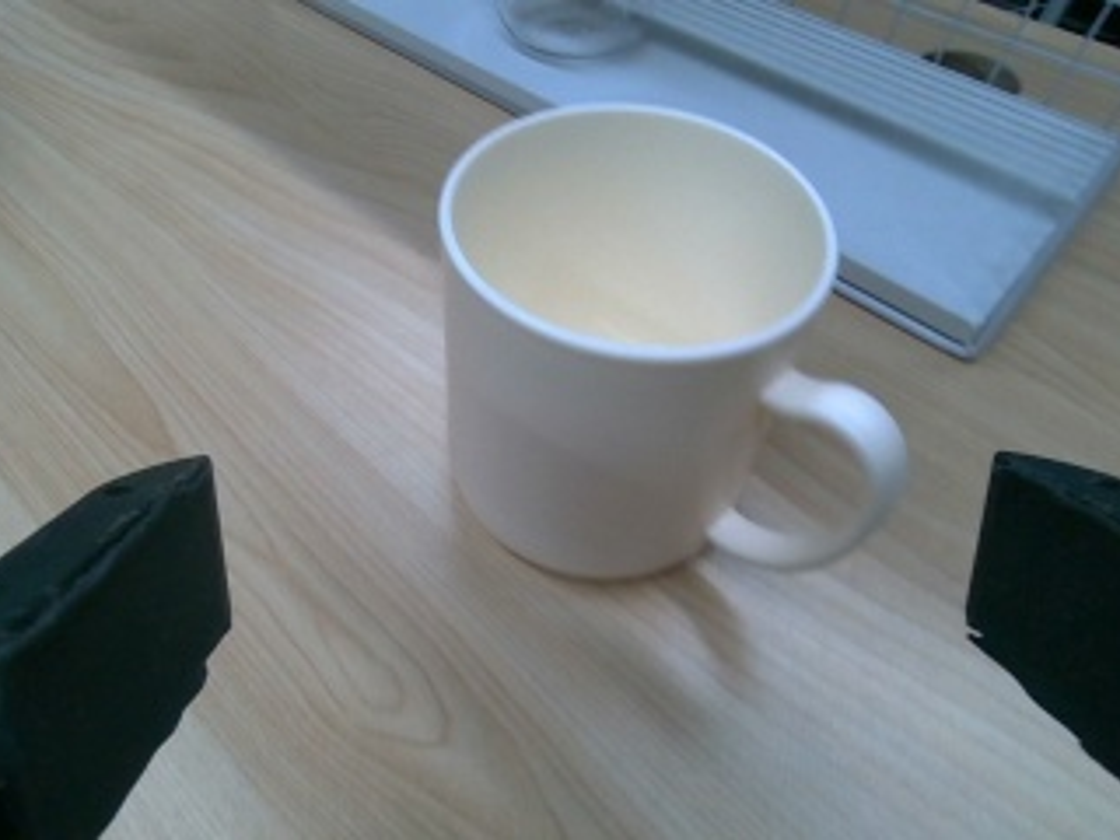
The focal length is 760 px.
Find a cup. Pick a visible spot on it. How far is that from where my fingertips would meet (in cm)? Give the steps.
Where the fingertips would meet: pixel (587, 464), depth ≈ 11.2 cm
Cup: pixel (638, 246), depth ≈ 20.3 cm
Forward = object depth - fingertip depth = 20.3 - 11.2 = 9.1 cm
Right of the fingertips ≈ 2.1 cm
Down from the fingertips ≈ -5.3 cm
Distance = √(forward² + right² + down²) = √(9.1² + 2.1² + (-5.3)²) = 10.7 cm
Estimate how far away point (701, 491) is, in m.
0.172
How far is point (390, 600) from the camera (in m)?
0.199
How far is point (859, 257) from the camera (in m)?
0.265
